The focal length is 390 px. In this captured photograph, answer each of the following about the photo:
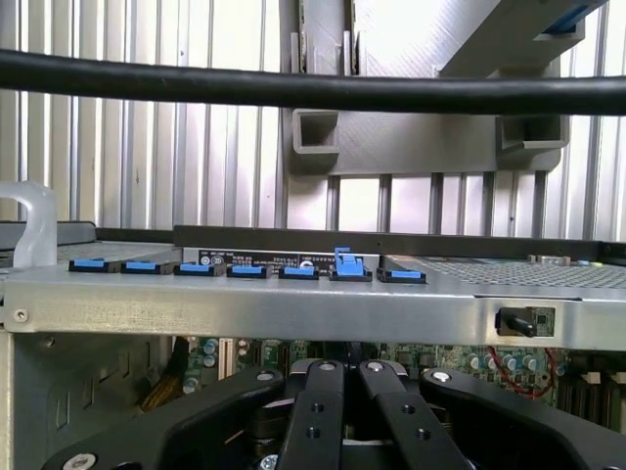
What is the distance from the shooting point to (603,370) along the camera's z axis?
0.273 m

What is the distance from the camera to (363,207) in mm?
295

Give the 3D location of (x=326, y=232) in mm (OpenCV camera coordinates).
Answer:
(10, -5, 281)

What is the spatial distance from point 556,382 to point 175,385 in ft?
0.867

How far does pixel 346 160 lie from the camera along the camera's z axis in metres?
0.289

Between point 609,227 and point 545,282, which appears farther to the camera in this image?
point 609,227

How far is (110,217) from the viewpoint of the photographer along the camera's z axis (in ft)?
0.969

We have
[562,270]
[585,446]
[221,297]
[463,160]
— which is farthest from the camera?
[463,160]

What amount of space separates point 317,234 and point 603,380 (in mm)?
228

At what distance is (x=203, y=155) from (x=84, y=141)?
9.4 centimetres

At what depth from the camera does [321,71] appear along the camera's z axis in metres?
0.281

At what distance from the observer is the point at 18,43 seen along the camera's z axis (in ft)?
0.952

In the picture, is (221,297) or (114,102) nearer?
(221,297)

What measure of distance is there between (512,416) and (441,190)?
228 mm

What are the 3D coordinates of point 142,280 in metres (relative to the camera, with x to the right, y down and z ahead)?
(-0.058, 0.014, 0.132)

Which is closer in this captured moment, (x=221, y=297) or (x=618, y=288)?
(x=221, y=297)

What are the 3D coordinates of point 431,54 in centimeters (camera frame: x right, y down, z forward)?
(8.9, -13.7, 28.3)

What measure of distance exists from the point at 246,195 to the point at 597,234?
0.898 feet

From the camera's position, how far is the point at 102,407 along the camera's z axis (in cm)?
19.0

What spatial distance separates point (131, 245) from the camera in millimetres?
267

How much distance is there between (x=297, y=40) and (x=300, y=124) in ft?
0.202

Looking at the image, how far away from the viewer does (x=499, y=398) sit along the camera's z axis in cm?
9.7

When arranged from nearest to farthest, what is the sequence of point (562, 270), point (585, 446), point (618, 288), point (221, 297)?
point (585, 446) → point (221, 297) → point (618, 288) → point (562, 270)
